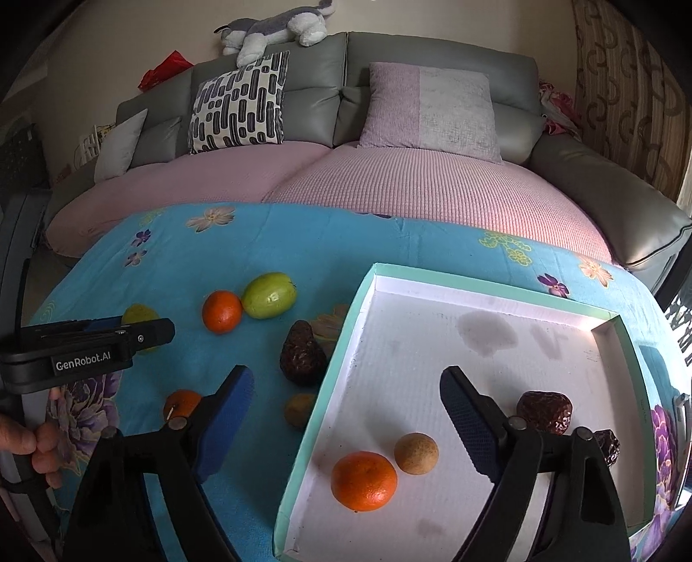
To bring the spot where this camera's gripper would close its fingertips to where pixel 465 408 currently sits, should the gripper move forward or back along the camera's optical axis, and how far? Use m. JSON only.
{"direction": "back", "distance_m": 0.048}

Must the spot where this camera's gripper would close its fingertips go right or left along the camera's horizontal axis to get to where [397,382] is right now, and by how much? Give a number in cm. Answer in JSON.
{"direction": "right", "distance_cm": 3.7}

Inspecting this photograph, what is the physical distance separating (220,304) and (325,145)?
852 millimetres

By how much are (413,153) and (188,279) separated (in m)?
0.571

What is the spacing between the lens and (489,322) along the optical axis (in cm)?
21.6

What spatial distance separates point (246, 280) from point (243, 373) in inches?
7.43

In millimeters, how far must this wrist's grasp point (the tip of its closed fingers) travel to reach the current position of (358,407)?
56

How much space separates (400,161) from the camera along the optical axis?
52.6cm

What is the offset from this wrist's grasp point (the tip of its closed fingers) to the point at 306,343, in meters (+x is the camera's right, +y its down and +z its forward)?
(-0.028, -0.004, 0.056)

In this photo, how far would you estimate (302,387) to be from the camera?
18.3 cm

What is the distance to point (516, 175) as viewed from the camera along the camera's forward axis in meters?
0.508

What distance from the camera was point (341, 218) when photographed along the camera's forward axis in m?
0.346

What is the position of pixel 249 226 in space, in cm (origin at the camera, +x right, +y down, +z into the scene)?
(-13.3, -9.9, 34.5)

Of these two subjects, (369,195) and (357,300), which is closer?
(357,300)

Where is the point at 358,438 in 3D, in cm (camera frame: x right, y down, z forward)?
(0.9, 9.0, 15.3)

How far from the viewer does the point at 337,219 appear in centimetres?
34.4

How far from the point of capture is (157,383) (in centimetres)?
17.7

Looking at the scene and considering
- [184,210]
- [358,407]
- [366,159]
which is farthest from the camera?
[366,159]

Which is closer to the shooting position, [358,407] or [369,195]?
[358,407]

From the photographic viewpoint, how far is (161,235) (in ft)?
1.131

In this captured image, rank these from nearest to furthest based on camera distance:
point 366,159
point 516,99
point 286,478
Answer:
point 286,478
point 366,159
point 516,99

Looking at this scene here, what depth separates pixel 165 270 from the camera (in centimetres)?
28.4

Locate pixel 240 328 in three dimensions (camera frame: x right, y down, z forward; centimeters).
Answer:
(-9.4, 2.8, 22.4)

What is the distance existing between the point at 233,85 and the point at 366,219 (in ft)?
2.697

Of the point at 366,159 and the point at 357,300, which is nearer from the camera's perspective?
the point at 357,300

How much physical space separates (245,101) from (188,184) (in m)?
0.401

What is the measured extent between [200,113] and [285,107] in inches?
12.49
